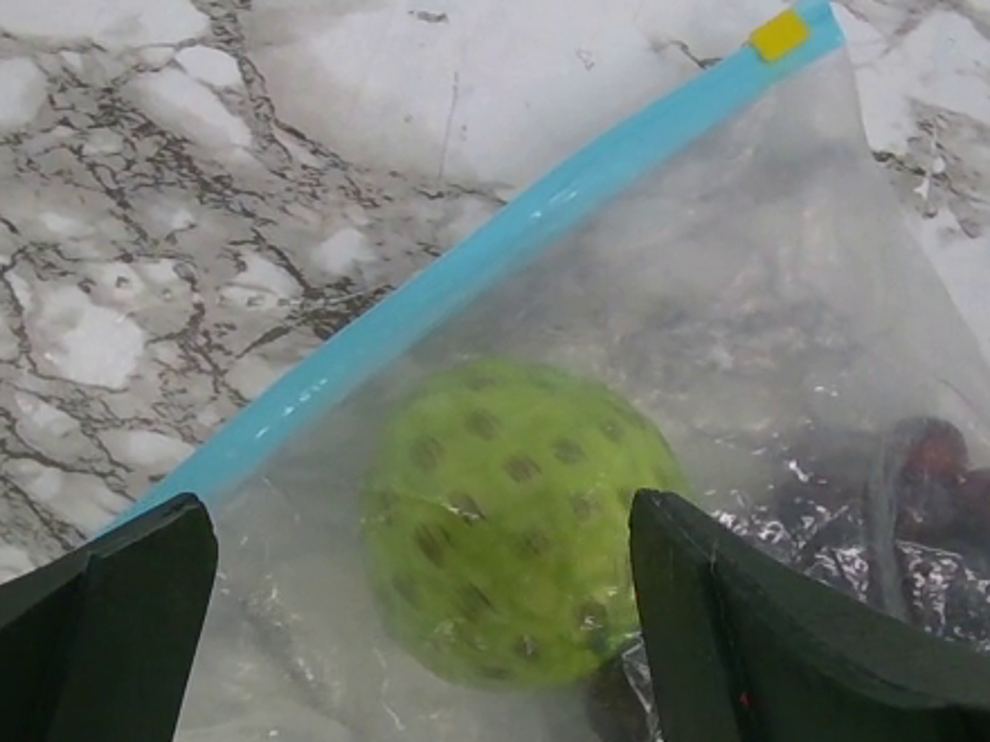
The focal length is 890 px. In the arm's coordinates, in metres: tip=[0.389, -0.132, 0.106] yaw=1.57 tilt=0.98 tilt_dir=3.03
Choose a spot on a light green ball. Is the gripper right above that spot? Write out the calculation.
Light green ball: pixel (511, 466)
Going straight down, the gripper lands at: (404, 506)
Error right in the picture ≈ 0.020 m
Error up in the picture ≈ 0.008 m
Picture right, in the arm's axes = (cos(yaw), sin(yaw)) = (cos(1.57), sin(1.57)) = (0.001, 1.000)
Picture up, in the arm's axes = (-sin(yaw), cos(yaw)) = (-1.000, 0.001)
Move = error right × picture right + error up × picture up = 0.020 × (0.001, 1.000) + 0.008 × (-1.000, 0.001) = (-0.008, 0.020) m
Target = tip + move = (0.389, -0.132) + (-0.008, 0.020) = (0.381, -0.112) m
Length of the move = √((-0.008)² + 0.020²) = 0.022 m
Lined up (within 0.02 m)? 0.022 ≥ 0.02, so no
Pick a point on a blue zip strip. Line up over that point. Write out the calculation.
Blue zip strip: pixel (658, 131)
Going straight down, the gripper lands at: (404, 506)
Error right in the picture ≈ 0.066 m
Error up in the picture ≈ 0.092 m
Picture right, in the arm's axes = (cos(yaw), sin(yaw)) = (cos(1.57), sin(1.57)) = (0.001, 1.000)
Picture up, in the arm's axes = (-sin(yaw), cos(yaw)) = (-1.000, 0.001)
Move = error right × picture right + error up × picture up = 0.066 × (0.001, 1.000) + 0.092 × (-1.000, 0.001) = (-0.092, 0.066) m
Target = tip + move = (0.389, -0.132) + (-0.092, 0.066) = (0.297, -0.066) m
Length of the move = √((-0.092)² + 0.066²) = 0.113 m
Lined up before the move (within 0.02 m)? 0.113 ≥ 0.02, so no
